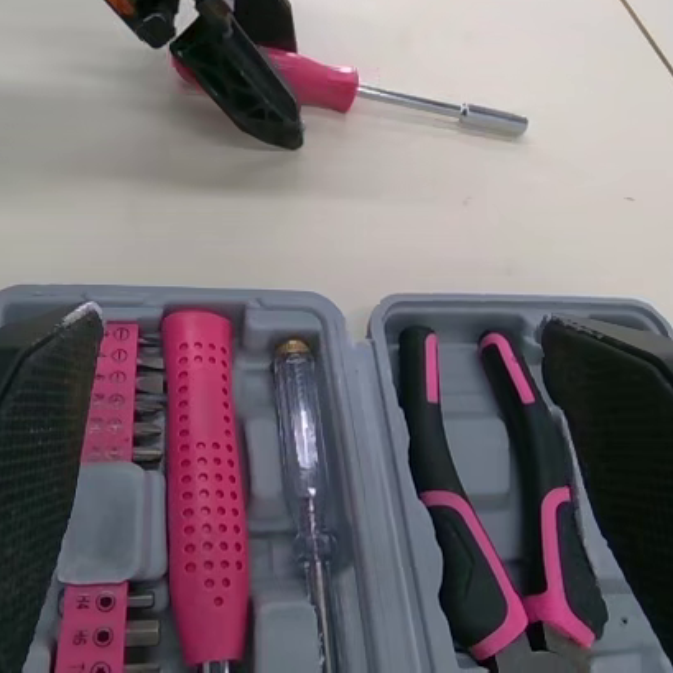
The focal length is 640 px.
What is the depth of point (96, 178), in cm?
25.5
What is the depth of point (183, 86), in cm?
29.3
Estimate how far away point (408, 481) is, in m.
0.190
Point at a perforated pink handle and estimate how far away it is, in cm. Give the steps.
Pixel: (201, 476)
Endpoints: (166, 488), (243, 486)
Size in the image = √((243 - 166)² + (488 - 486)²) = 77 px
True size ≈ 2.2 cm
Distance = focal length × true size / size in the image = 640 × 2.2 / 77 = 18.3 cm
